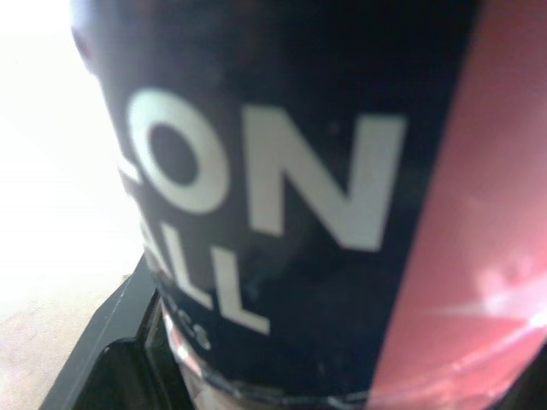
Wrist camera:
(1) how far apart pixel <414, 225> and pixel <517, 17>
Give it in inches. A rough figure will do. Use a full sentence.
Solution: The real-world distance between pixel <414, 225> and pixel <517, 17> is approximately 1 inch.
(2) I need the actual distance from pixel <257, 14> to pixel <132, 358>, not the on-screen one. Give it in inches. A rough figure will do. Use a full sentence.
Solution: The direct distance between pixel <257, 14> and pixel <132, 358> works out to 2 inches.
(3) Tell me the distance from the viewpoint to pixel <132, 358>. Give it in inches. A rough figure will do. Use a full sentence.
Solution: Seen from the camera, pixel <132, 358> lies at a depth of 2 inches.
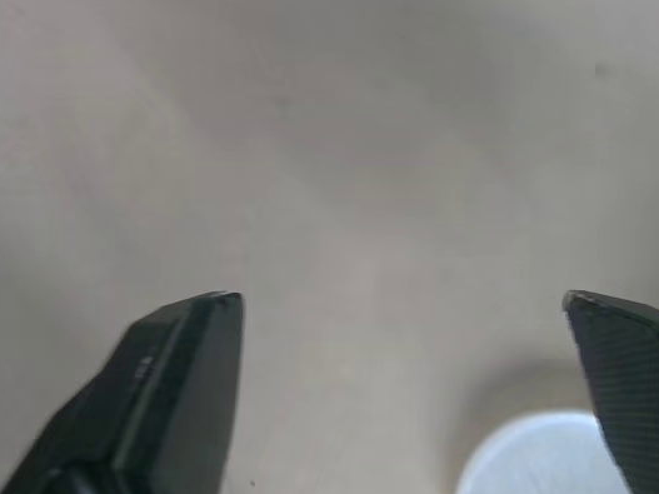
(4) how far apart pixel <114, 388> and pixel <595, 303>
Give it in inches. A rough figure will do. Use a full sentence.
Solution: The real-world distance between pixel <114, 388> and pixel <595, 303> is approximately 3 inches.
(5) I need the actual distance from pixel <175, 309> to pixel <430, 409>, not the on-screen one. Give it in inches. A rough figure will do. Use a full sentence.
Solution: The direct distance between pixel <175, 309> and pixel <430, 409> works out to 4 inches.
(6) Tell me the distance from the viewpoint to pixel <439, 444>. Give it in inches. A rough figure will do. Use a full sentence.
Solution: Seen from the camera, pixel <439, 444> lies at a depth of 6 inches.
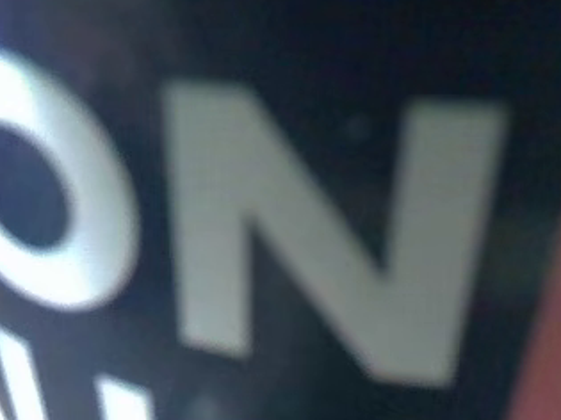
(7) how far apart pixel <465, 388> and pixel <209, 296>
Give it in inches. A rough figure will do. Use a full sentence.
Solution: The real-world distance between pixel <465, 388> and pixel <209, 296> is approximately 1 inch.
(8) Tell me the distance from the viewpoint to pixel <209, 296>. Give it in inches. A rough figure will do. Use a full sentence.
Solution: Seen from the camera, pixel <209, 296> lies at a depth of 2 inches.
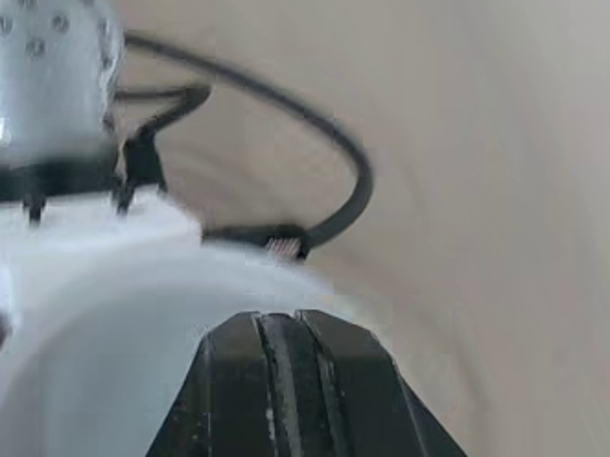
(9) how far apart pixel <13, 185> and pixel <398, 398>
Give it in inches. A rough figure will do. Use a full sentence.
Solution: The real-world distance between pixel <13, 185> and pixel <398, 398> is approximately 6 inches.
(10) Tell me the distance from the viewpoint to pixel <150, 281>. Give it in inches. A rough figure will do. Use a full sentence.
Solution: Seen from the camera, pixel <150, 281> lies at a depth of 4 inches.
